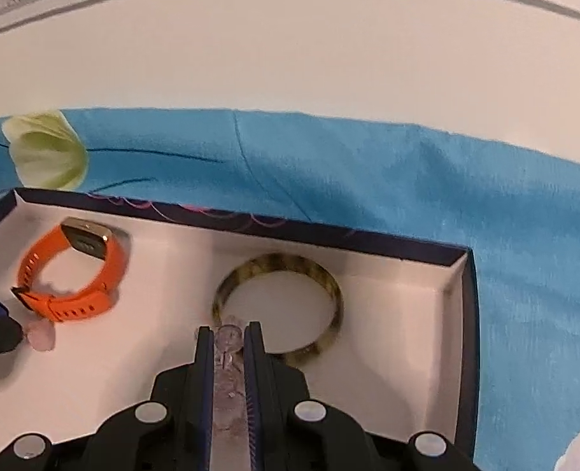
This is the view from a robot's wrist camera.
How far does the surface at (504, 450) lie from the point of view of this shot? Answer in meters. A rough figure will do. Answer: 0.13 m
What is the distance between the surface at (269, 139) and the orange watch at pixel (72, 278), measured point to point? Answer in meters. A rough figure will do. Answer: 0.15 m
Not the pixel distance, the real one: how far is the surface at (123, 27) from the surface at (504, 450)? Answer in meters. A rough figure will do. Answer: 0.33 m
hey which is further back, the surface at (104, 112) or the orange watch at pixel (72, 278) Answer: the surface at (104, 112)
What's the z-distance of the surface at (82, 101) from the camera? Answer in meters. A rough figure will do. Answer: 0.29 m
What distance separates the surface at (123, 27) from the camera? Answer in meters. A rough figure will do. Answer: 0.23 m
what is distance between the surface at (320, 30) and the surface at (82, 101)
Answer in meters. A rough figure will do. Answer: 0.21 m
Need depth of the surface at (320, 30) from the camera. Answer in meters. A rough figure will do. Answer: 0.21 m
